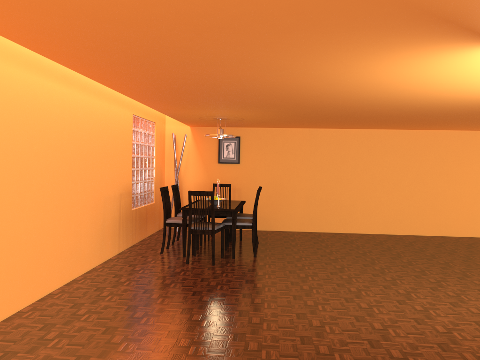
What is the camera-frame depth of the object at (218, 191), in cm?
508.0
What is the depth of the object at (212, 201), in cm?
535.1
